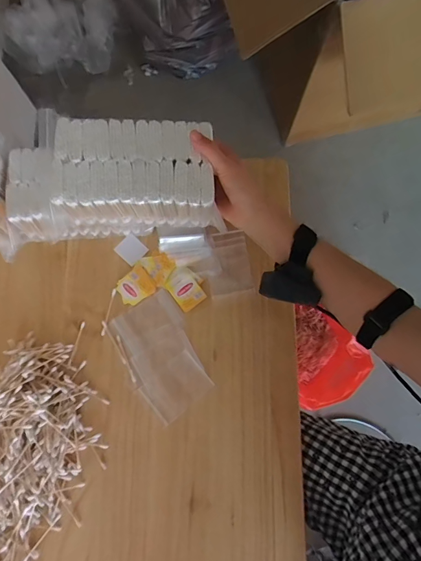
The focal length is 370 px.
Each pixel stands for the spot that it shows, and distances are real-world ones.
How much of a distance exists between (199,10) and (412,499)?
4.188 ft

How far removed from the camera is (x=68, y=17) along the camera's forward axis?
4.062 feet

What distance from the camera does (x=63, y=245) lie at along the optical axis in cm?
59.5

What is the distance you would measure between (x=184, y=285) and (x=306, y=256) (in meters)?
0.203

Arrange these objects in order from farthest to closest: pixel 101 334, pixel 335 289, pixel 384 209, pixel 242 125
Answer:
pixel 242 125 > pixel 384 209 > pixel 101 334 > pixel 335 289

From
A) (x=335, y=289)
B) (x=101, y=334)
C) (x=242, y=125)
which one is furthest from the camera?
(x=242, y=125)

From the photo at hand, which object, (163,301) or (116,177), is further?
(163,301)

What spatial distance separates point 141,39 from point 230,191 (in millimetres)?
1120

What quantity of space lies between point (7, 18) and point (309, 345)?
1402 mm

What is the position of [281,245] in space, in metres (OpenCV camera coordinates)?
(0.089, -0.044, 0.464)

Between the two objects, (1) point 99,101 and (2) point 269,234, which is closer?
(2) point 269,234

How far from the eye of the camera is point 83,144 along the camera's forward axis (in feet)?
1.503

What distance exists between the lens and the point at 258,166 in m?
0.625

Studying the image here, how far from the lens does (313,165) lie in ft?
4.233

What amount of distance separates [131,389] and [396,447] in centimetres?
40.8

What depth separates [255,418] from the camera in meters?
0.539

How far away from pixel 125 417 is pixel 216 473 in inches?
5.97

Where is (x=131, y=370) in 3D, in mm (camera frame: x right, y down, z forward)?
(-117, 134, 547)

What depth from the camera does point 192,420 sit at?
0.537 m

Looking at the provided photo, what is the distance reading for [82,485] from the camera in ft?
1.682

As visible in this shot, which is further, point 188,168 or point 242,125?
point 242,125

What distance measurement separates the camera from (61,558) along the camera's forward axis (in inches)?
19.52

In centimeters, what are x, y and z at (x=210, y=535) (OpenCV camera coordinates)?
(0.0, 34.8, 50.2)
